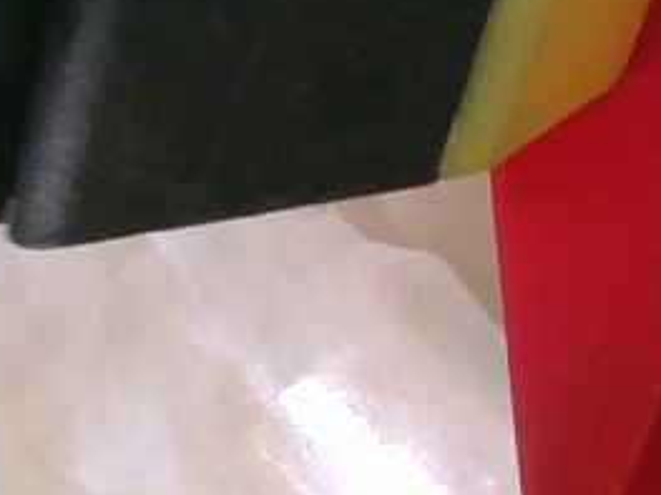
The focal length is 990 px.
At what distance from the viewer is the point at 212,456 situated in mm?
148

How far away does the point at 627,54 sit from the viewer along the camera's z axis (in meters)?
0.108

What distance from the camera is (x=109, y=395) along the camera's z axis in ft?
0.524

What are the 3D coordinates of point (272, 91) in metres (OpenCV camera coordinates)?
(-0.004, -0.012, 0.073)

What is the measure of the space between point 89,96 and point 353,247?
69 mm

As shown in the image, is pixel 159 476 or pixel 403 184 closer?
pixel 403 184

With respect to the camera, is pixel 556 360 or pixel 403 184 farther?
pixel 556 360

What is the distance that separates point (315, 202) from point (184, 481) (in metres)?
0.085

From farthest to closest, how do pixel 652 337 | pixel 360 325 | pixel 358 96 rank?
pixel 360 325 → pixel 652 337 → pixel 358 96

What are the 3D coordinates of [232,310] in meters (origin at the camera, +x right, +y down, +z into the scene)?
(-0.015, 0.009, 0.146)

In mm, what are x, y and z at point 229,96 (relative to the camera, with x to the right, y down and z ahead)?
(-7, -11, 72)

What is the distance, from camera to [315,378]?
13.9cm

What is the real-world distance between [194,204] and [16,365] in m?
0.108

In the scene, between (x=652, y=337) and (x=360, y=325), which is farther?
(x=360, y=325)

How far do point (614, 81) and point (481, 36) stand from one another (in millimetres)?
37

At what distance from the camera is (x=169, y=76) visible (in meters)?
0.071

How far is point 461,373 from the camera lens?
0.417 feet

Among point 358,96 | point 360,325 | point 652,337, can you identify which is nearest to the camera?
point 358,96

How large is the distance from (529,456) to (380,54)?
66 millimetres

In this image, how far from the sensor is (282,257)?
0.141m

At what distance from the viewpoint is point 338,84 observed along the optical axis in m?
0.074

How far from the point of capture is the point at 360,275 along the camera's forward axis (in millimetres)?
134
